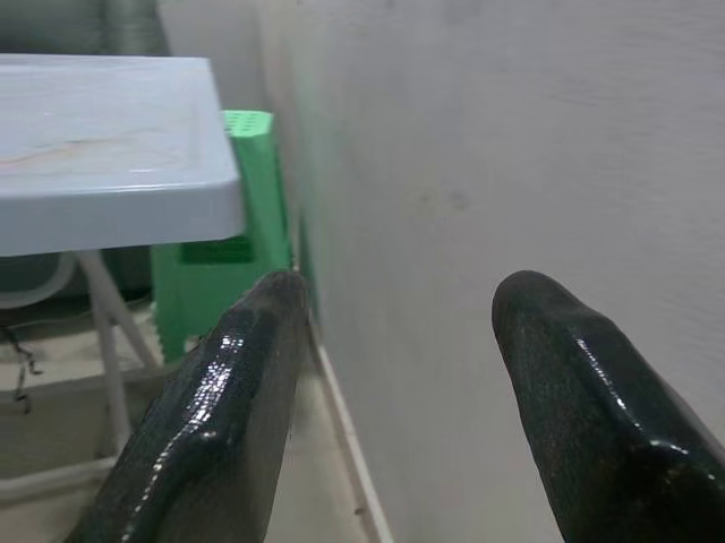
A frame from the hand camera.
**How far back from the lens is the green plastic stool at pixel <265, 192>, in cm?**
approx. 96.7 cm

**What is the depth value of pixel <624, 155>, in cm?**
approx. 22.2 cm

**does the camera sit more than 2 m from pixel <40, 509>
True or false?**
false

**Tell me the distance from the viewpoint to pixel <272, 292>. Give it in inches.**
approx. 3.3 in

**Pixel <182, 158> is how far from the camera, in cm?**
approx. 36.0 cm

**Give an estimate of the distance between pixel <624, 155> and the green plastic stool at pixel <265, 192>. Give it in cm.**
approx. 82.2 cm

